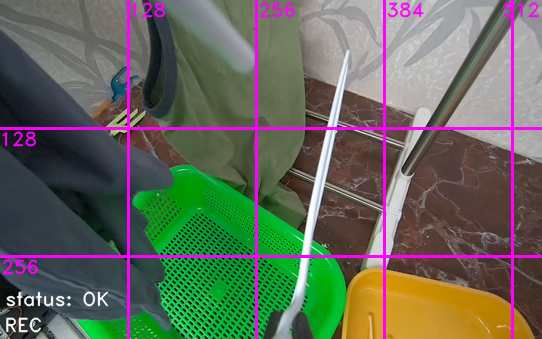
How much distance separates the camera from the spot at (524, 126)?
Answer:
0.492 metres
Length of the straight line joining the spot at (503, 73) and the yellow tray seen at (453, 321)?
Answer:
0.453 metres
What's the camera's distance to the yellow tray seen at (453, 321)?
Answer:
0.350 metres
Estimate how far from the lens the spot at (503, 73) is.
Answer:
0.462 metres
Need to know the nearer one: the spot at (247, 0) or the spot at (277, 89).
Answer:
the spot at (247, 0)
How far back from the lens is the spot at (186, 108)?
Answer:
0.349 metres
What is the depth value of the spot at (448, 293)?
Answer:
0.338 metres
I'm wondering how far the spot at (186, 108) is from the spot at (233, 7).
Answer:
0.157 metres
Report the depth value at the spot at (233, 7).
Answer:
0.371 metres
